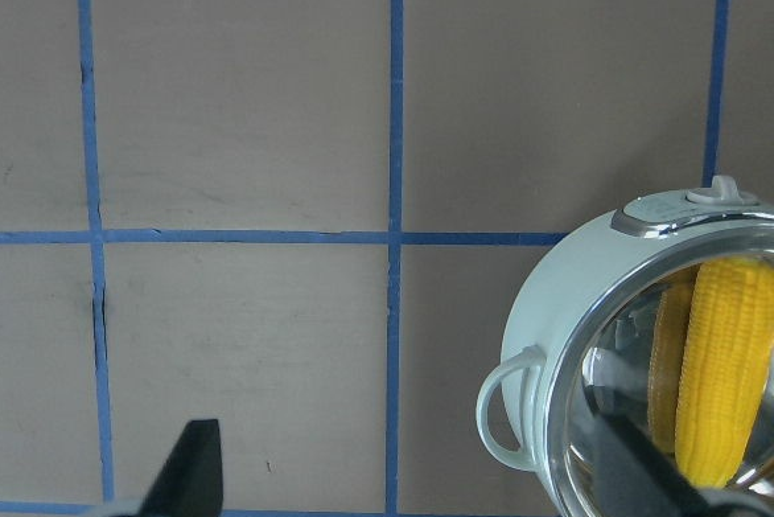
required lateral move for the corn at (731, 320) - Right.
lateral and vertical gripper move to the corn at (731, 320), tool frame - Right: 23 centimetres; down: 4 centimetres.
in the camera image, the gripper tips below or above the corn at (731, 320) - Below.
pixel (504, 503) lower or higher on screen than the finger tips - Lower.
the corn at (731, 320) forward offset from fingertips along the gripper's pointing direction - 22 centimetres.
